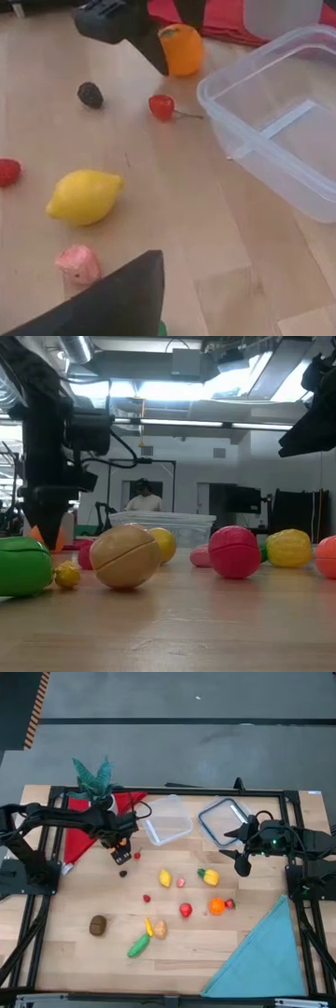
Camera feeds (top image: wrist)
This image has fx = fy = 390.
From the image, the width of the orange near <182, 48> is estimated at 44 mm.
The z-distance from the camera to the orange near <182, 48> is 422 mm.
